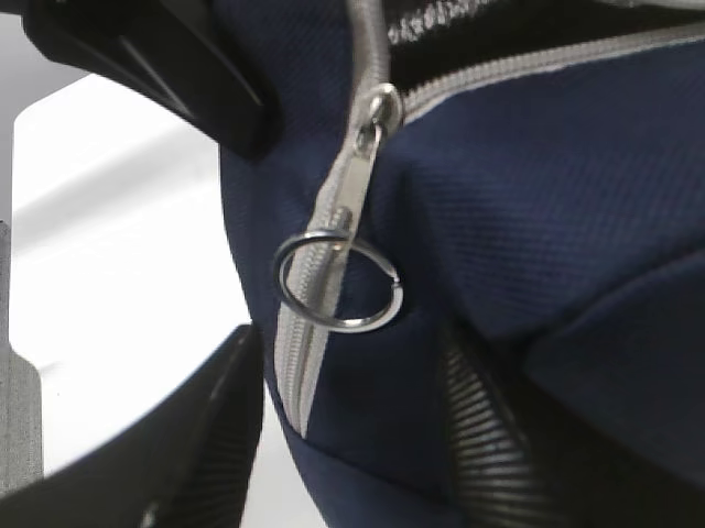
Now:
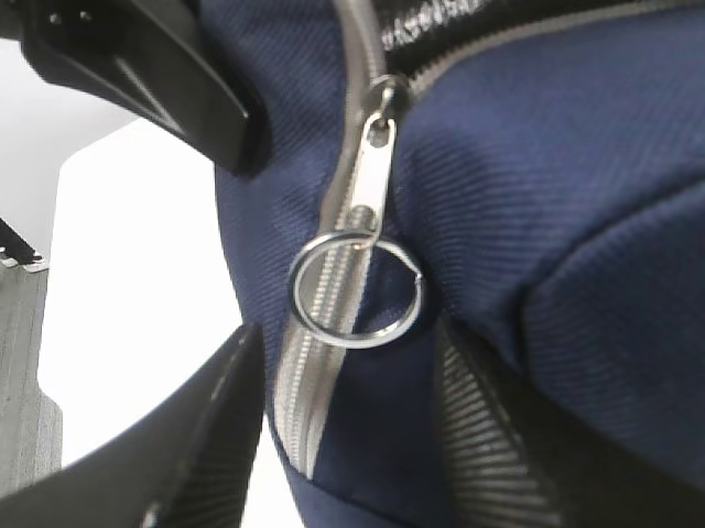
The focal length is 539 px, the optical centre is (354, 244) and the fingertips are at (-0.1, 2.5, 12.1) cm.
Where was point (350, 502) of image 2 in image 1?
[341, 459]
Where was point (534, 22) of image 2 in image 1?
[542, 50]
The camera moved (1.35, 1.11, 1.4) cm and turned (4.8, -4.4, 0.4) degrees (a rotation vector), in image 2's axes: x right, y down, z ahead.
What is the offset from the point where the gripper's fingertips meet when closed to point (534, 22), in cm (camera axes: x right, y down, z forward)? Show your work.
Same point in image 1: (542, 50)
Lens distortion: small
Without the rotation = (542, 50) rotated by (-4.8, 4.4, -0.4) degrees = (583, 93)
Shift in y = 93 - 22 = 71 px
Pixels from centre = 93 - 244 = -151 px
Depth = (focal length * move down - pixels from centre * move ahead) / shift = (539 * 1.11 - (-151) * 1.4) / 71 = (598.29 - (-211.4)) / 71 = 809.69 / 71 = 11.4 cm
Right of the camera = (x - centre x) * depth / focal length = (534 - 354) * 11.4 / 539 = 3.8 cm
Down from the camera = (y - centre y) * depth / focal length = (22 - 244) * 11.4 / 539 = -4.7 cm
From the fingertips = (right, down, depth) - fingertips = (3.8, -4.7, 11.4) - (-0.1, 2.5, 12.1) = (3.9, -7.2, -0.7) cm
If I closed now, would that point be between the fingertips? no
